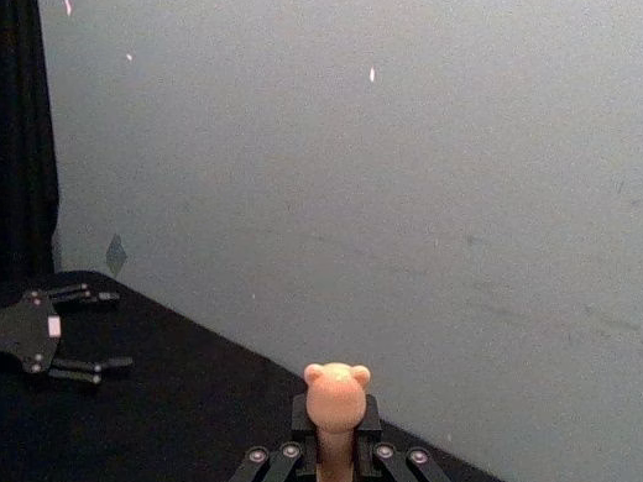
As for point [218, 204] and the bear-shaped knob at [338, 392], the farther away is point [218, 204].
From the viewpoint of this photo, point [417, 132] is 0.47 meters away.
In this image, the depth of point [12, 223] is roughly 0.91 meters.
